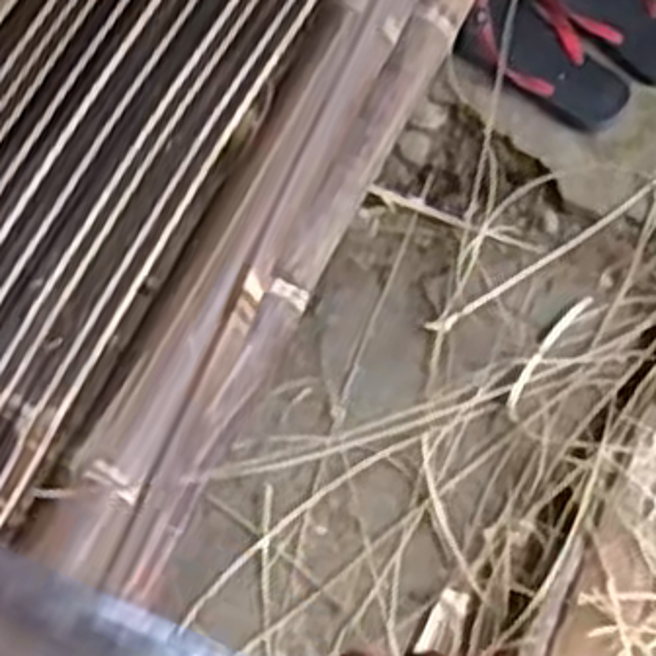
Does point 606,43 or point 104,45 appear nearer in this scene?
point 104,45

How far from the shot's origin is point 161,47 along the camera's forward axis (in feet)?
3.839

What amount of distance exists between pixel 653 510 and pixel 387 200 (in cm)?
44.1

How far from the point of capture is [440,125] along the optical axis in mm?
1460

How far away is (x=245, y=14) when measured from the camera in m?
1.180

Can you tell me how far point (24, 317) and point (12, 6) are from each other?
29.1 centimetres

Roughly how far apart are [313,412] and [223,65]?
1.248 ft

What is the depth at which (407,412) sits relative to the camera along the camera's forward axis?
1.363 metres

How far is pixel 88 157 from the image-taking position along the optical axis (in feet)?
3.731

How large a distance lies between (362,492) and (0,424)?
39.7cm

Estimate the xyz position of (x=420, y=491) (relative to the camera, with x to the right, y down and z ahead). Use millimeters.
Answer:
(89, 155, 1330)

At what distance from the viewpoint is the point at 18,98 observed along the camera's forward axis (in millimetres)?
1168

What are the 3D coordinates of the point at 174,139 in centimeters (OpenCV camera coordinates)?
(-12.5, -15.4, 113.4)

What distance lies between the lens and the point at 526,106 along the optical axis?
56.58 inches

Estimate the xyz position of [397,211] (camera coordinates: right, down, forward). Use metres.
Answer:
(0.074, -0.124, 1.468)

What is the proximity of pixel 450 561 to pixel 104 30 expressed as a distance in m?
0.574

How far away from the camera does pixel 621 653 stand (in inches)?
47.24

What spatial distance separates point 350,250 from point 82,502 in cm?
51.4

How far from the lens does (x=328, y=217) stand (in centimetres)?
125.4
